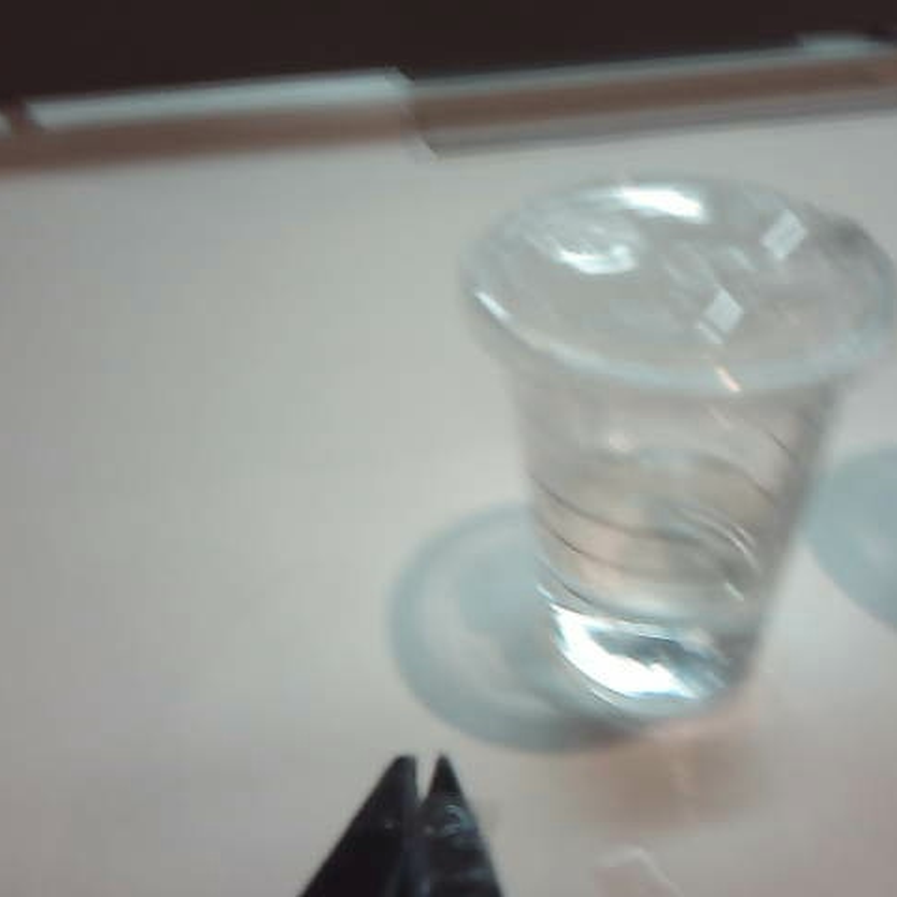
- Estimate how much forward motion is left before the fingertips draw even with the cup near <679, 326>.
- Around 108 mm to go.
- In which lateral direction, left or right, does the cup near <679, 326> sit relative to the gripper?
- Pretty sure it's right.
